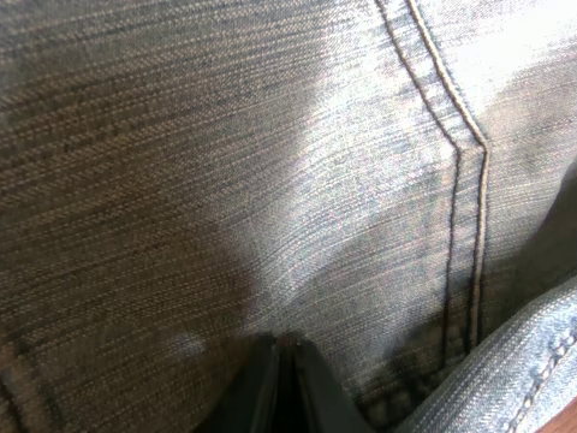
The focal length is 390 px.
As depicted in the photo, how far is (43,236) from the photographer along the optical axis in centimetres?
7.0

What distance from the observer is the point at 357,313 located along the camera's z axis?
9.5cm

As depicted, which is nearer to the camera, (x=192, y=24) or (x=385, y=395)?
(x=192, y=24)

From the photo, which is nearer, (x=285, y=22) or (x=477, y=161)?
(x=285, y=22)

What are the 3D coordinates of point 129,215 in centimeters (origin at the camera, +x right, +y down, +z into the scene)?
(-3.0, 0.0, 7.4)

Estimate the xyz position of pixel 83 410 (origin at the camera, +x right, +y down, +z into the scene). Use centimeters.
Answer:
(-4.1, 3.9, 7.7)

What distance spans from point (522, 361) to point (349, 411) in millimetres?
55

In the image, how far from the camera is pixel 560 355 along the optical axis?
0.095m

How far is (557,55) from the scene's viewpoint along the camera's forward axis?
0.346 ft

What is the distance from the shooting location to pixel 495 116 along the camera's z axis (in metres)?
0.100

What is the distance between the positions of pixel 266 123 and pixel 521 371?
81mm

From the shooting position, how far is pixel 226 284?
83mm

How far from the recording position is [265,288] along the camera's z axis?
0.087 metres

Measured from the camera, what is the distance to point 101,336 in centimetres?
7.6

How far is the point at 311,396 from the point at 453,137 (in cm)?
6.9
